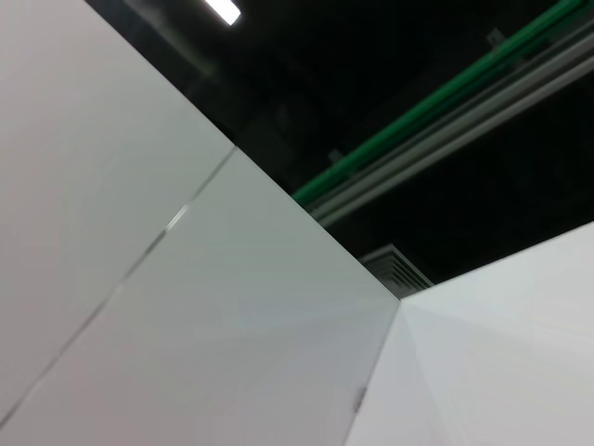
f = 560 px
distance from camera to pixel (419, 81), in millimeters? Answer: 2441 mm
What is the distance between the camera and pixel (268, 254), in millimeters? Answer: 869 mm
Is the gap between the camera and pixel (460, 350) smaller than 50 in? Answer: yes
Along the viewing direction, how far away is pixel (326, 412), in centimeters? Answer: 83.4 cm
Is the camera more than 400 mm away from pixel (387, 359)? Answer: yes
